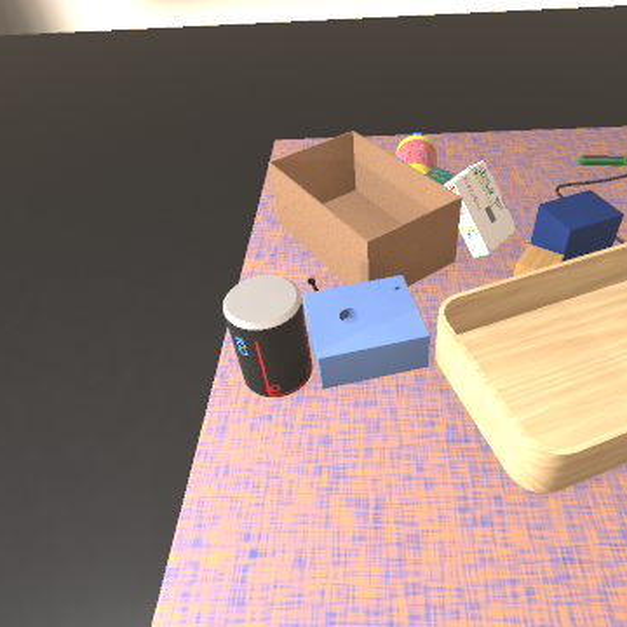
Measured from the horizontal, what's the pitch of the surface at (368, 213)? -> about 1 degree
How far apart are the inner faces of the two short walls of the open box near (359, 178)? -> about 21.9 cm
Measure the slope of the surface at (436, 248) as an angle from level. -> about 90 degrees
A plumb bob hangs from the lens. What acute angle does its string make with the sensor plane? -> about 44 degrees
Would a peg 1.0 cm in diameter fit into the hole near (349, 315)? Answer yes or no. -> yes
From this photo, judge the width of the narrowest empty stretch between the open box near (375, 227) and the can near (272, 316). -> about 10.2 cm
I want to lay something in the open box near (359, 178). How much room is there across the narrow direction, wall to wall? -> about 13.4 cm
